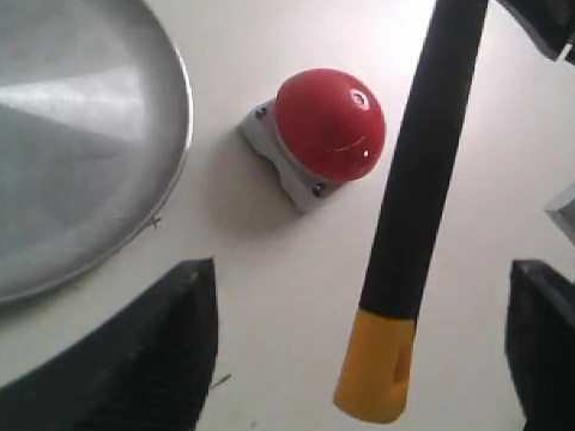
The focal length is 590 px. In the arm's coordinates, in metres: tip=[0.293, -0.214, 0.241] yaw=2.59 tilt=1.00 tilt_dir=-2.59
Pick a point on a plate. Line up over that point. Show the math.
Plate: pixel (86, 96)
Where the gripper would land: (74, 401)
Offset right in the image ≈ -0.031 m (measured in the arm's xy plane; from this camera angle, the point appears right of the landing spot)
Offset up in the image ≈ 0.178 m
Image right, in the arm's axes = (cos(yaw), sin(yaw)) = (cos(2.59), sin(2.59)) = (-0.852, 0.524)
Image up, in the arm's axes = (-sin(yaw), cos(yaw)) = (-0.524, -0.852)
Move = offset right × image right + offset up × image up = -0.031 × (-0.852, 0.524) + 0.178 × (-0.524, -0.852) = (-0.067, -0.168) m
New position = tip + move = (0.293, -0.214) + (-0.067, -0.168) = (0.226, -0.382) m
Distance to move = √((-0.067)² + (-0.168)²) = 0.181 m
Lined up before the move (within 0.02 m)? 0.181 ≥ 0.02, so no
